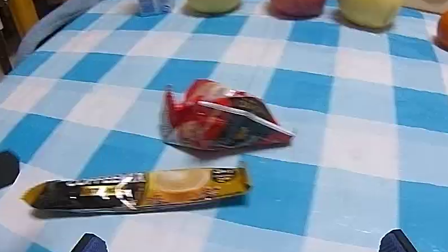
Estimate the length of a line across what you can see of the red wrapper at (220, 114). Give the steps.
Physical size ≈ 7.9 cm
Endpoints: (162, 114), (271, 114)
Size in pixels = 271 - 162 = 109 px
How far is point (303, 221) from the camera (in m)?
0.206
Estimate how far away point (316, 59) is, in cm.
33.7
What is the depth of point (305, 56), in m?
0.342
